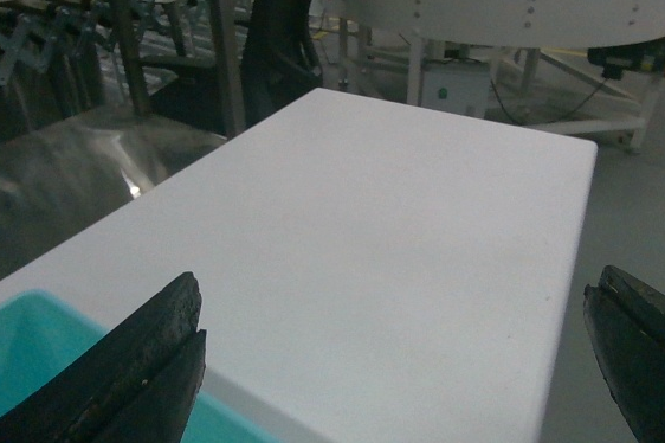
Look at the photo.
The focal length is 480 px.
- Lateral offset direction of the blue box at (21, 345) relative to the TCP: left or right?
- left
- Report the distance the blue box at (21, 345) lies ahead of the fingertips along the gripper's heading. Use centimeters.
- roughly 12.9 centimetres
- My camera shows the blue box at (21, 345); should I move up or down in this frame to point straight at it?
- down
